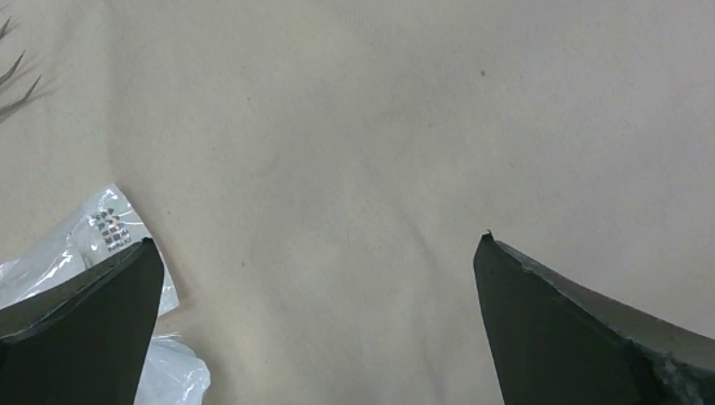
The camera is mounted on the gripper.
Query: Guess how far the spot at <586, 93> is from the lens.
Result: about 25.8 centimeters
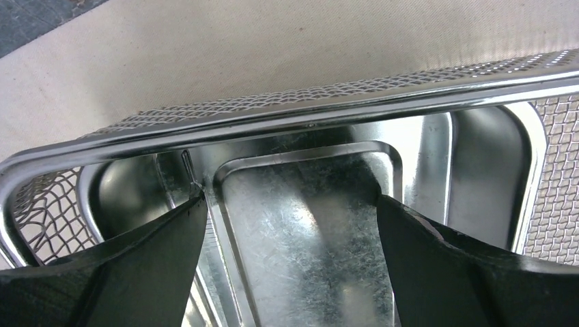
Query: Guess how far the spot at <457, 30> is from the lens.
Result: about 12.4 centimeters
